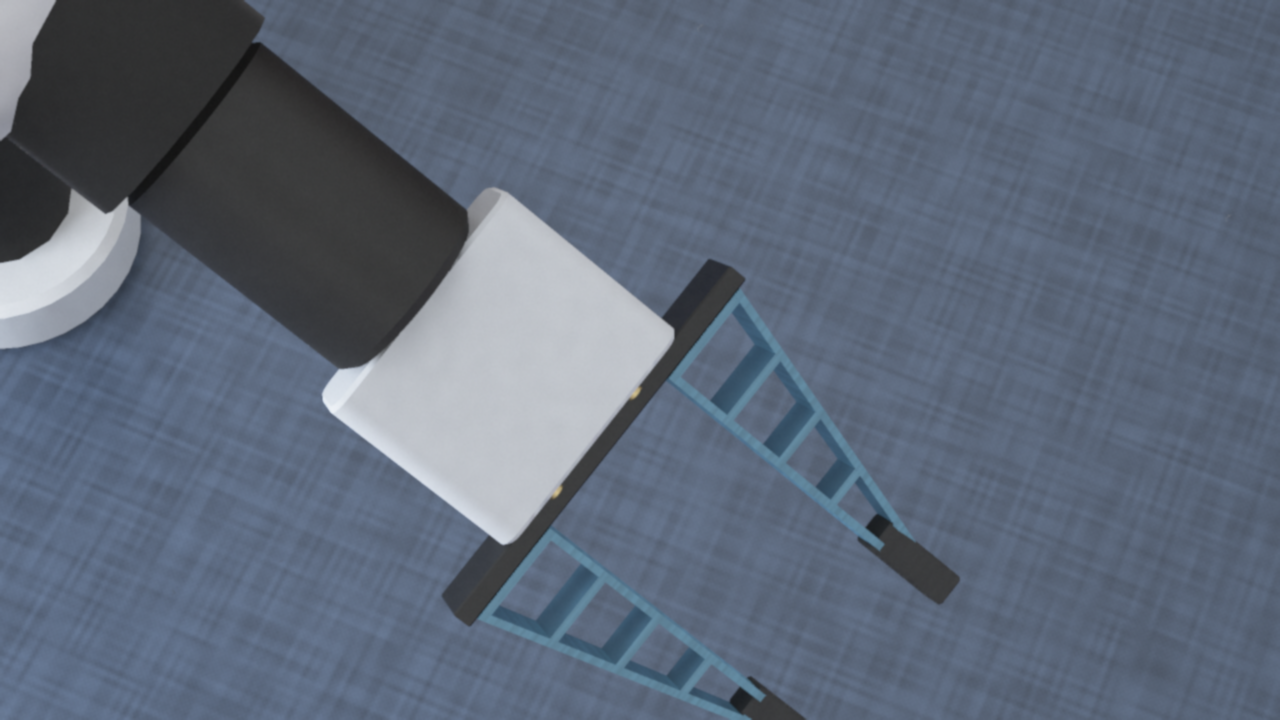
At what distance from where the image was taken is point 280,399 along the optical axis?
104.3cm

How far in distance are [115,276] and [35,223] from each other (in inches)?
1.85

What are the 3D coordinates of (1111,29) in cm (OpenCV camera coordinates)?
(21.3, -14.9, 112.1)

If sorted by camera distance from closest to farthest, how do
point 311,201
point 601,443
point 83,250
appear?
point 311,201 → point 601,443 → point 83,250

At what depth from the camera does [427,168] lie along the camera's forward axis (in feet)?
3.581

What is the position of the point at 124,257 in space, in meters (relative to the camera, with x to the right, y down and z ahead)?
(-0.219, -0.044, 1.056)

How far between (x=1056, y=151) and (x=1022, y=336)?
93 mm

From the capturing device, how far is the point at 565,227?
1.078 meters

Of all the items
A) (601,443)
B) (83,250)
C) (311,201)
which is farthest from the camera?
(83,250)

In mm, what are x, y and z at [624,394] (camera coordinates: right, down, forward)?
(-4, 9, 665)

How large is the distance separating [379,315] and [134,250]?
1.499ft

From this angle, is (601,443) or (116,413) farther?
(116,413)

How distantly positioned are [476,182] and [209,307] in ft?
0.420

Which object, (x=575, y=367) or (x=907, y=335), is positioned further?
(x=907, y=335)

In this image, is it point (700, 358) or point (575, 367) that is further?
point (700, 358)

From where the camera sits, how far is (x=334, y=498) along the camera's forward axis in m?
1.023

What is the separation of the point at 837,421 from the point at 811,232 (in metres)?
0.090

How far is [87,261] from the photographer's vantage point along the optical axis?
1.033 meters

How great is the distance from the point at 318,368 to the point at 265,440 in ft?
0.128

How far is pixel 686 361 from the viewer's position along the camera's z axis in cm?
67.2

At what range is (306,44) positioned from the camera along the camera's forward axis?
1.120 m

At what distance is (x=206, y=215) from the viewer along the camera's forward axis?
62.7cm

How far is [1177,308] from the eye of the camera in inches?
41.71
